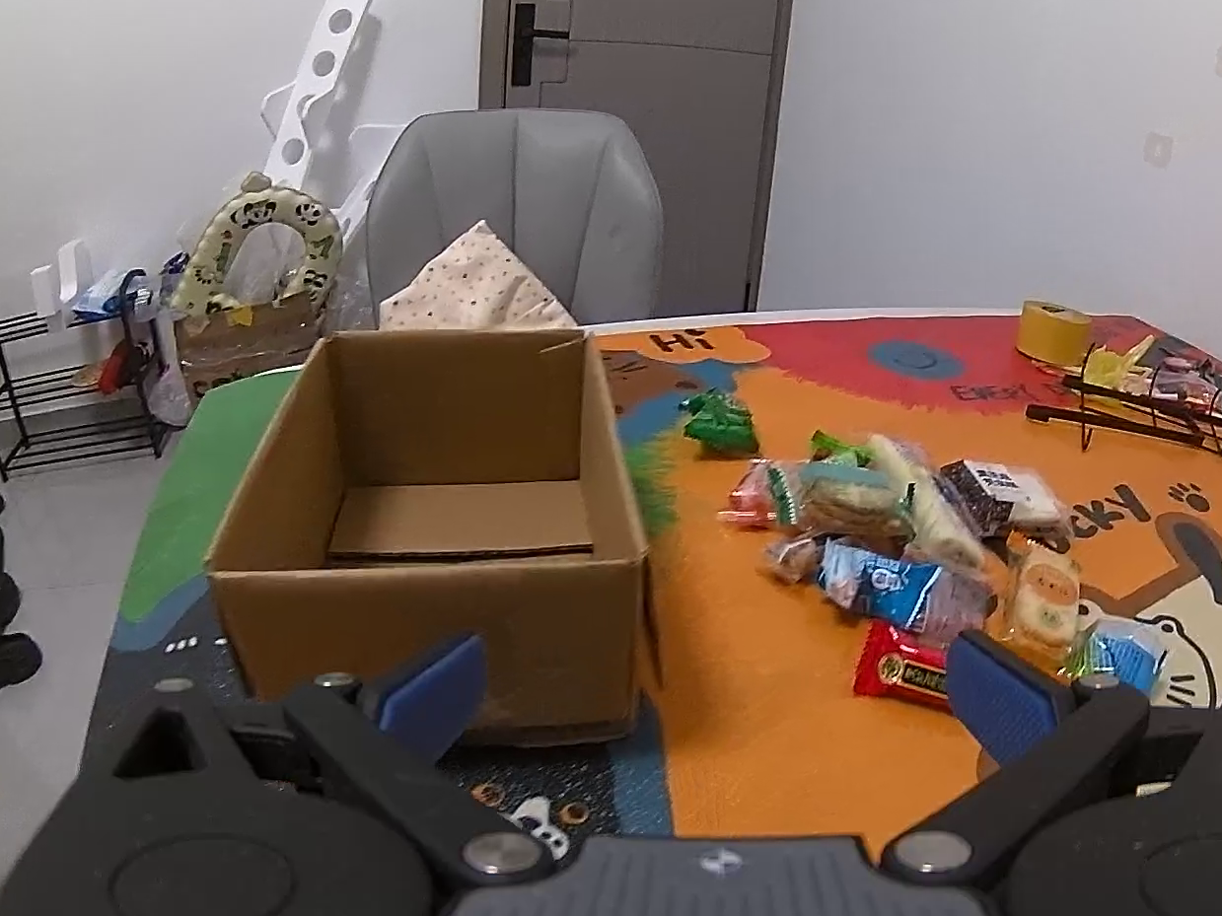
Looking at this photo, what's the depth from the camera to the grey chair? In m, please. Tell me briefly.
Close to 1.100 m.
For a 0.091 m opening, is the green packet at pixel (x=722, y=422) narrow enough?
yep
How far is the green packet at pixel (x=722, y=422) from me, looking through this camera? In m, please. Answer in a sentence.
I'd say 0.471 m.
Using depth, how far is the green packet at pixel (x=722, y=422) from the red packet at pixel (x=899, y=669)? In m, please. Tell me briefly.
0.215 m or so.
